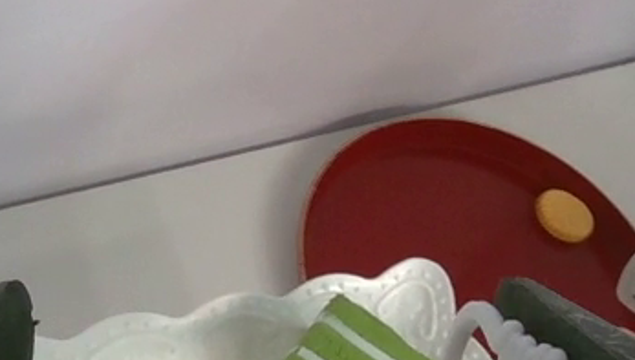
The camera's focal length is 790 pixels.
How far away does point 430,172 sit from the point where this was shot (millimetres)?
Seen from the camera, point 430,172 lies at a depth of 647 millimetres.
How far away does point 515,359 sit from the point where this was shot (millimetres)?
Seen from the camera, point 515,359 lies at a depth of 138 millimetres.
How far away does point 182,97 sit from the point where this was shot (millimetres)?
Seen from the camera, point 182,97 lies at a depth of 511 millimetres.
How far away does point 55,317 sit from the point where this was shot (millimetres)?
Seen from the camera, point 55,317 lies at a depth of 473 millimetres.
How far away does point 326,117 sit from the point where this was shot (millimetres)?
Seen from the camera, point 326,117 lies at a depth of 630 millimetres.
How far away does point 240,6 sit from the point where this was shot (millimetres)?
Seen from the camera, point 240,6 lies at a depth of 465 millimetres.
